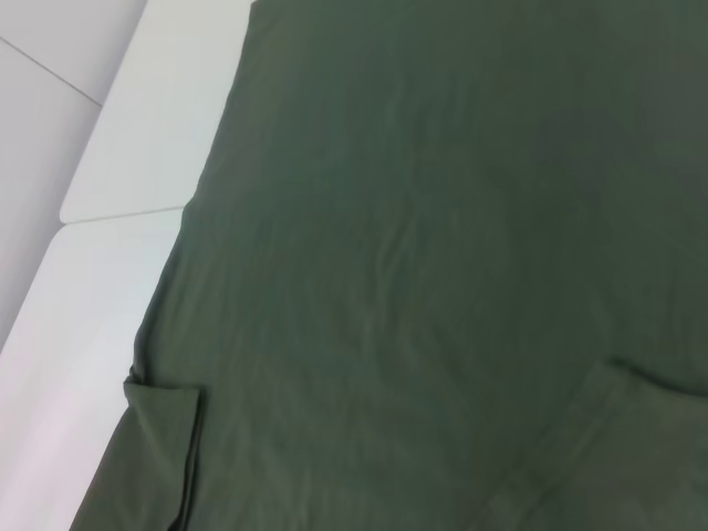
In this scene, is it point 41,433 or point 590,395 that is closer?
point 590,395

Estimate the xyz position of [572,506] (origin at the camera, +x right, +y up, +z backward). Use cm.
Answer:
(9.9, -11.2, -31.7)

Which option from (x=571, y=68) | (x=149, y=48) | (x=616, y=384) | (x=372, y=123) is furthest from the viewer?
(x=149, y=48)

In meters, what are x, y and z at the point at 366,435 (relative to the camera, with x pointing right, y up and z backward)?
(0.003, -0.101, -0.405)

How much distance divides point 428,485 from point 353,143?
0.913 feet

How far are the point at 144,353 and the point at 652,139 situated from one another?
1.408ft

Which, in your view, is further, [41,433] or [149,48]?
[149,48]

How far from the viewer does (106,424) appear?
1.902 ft

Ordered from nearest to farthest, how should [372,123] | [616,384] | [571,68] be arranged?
1. [616,384]
2. [571,68]
3. [372,123]

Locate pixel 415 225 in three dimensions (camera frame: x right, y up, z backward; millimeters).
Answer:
(37, 29, -454)

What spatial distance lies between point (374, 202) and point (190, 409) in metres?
0.210

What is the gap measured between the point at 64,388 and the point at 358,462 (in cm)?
37.6

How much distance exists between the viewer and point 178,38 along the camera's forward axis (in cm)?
83.2

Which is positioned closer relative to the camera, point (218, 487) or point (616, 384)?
point (616, 384)

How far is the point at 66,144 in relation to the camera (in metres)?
0.877

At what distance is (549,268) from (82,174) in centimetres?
66.1

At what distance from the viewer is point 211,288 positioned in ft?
1.857

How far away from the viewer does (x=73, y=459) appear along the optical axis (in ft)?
1.927

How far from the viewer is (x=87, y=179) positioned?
2.708 ft

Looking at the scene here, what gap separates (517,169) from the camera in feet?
1.380

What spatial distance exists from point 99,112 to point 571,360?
2.536ft

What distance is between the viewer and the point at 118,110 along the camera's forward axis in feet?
2.810

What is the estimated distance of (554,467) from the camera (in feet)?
1.082
